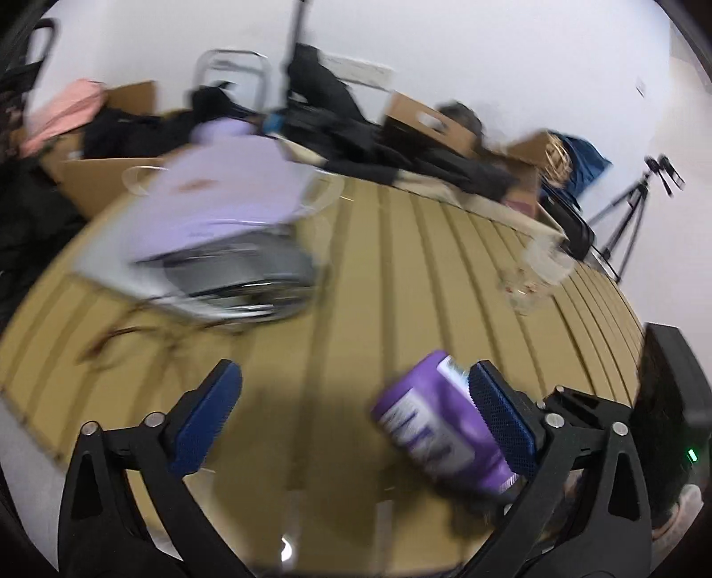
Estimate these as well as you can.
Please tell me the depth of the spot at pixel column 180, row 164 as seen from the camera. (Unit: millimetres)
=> 286
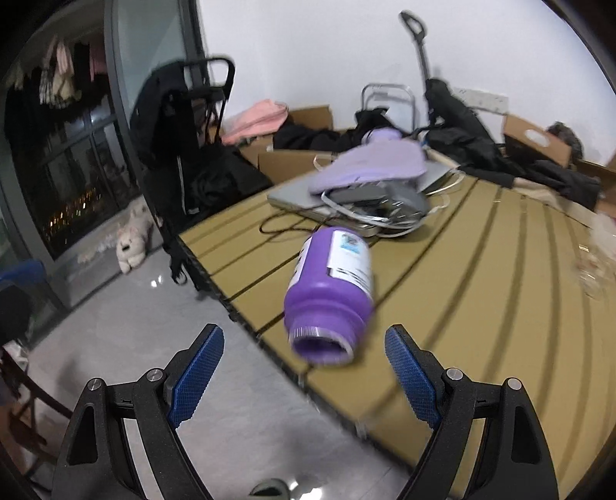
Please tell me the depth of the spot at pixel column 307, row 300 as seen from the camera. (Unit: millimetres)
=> 145
